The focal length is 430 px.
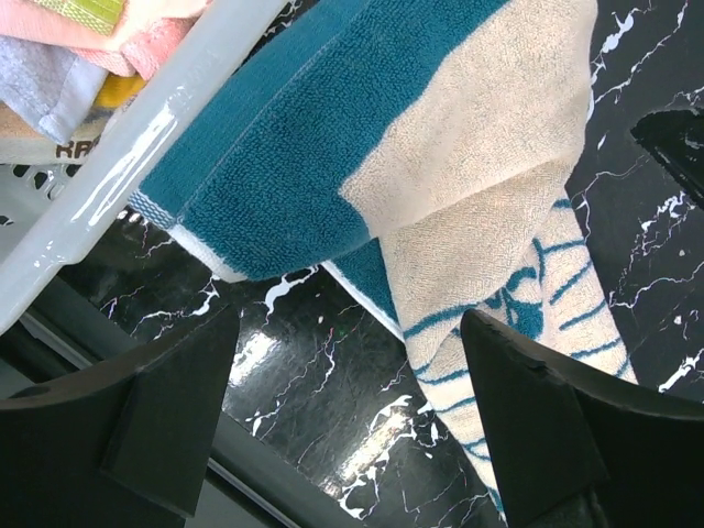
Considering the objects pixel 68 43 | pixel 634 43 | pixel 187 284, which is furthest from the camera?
pixel 634 43

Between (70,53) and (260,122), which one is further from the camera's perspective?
(70,53)

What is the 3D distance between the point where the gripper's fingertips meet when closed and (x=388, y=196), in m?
0.055

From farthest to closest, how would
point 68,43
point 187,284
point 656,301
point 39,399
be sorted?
point 656,301
point 187,284
point 68,43
point 39,399

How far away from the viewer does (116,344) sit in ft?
0.795

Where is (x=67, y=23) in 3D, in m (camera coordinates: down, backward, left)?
(-0.100, -0.174, 0.117)

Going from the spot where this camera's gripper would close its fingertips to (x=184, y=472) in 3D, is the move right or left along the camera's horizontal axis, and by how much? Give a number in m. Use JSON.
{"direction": "left", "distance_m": 0.041}

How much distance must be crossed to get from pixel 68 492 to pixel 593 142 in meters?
0.312

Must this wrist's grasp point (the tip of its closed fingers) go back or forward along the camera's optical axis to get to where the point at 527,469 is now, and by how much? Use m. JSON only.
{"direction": "back", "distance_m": 0.055}

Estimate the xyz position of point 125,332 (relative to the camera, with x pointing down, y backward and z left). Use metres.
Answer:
(0.037, -0.242, 0.130)

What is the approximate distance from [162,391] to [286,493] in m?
0.213

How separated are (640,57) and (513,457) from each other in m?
0.289

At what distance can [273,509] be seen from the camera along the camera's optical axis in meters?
0.272

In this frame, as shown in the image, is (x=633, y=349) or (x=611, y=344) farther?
(x=633, y=349)

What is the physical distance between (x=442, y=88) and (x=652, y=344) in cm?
26.0

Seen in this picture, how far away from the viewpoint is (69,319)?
23.6cm

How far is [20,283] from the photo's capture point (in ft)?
0.442

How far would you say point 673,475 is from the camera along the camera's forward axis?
0.180 feet

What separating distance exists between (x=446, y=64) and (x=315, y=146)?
62 mm

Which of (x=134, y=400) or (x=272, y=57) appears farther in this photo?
(x=272, y=57)

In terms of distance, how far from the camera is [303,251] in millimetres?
164

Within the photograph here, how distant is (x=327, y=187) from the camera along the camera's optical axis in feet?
0.517

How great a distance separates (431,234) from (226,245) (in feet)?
0.409

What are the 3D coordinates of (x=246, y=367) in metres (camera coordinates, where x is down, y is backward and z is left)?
(0.060, -0.257, 0.064)

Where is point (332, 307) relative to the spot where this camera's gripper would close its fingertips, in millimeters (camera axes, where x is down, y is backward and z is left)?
(5, -112, 11)

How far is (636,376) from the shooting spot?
30.7 cm

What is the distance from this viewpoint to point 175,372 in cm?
10.1
